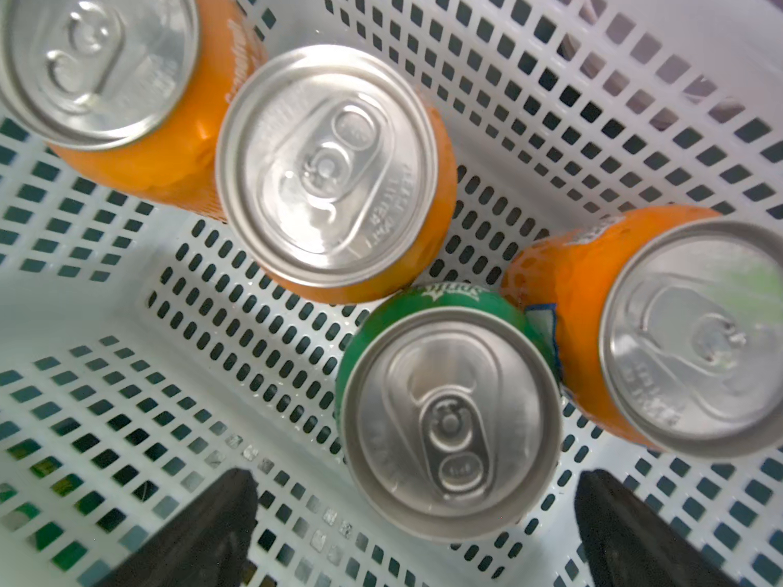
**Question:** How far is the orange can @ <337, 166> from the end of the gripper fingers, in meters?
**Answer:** 0.083

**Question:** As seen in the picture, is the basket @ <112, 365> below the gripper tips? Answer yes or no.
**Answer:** No.

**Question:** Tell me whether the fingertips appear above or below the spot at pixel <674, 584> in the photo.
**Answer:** Above.

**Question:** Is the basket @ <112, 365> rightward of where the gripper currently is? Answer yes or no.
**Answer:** No.

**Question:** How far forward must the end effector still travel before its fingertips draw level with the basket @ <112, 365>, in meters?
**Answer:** 0.082

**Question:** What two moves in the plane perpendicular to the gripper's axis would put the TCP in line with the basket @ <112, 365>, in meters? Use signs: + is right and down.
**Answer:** [-0.154, 0.024]

